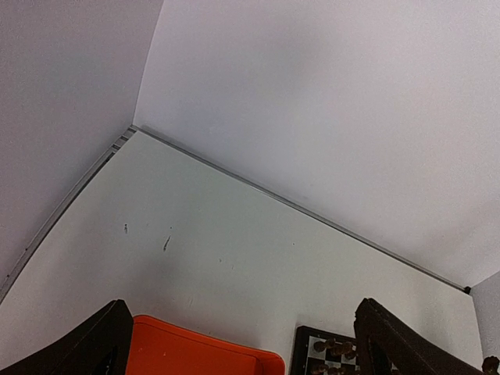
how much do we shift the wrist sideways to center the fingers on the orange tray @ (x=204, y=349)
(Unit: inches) 1.9 in to the left
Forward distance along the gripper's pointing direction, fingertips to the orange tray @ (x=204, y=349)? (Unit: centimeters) approximately 10.7 cm
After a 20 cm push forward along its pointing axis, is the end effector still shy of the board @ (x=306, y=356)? no
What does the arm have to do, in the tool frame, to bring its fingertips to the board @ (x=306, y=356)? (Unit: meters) 0.089 m to the right, 0.265 m down and 0.117 m forward
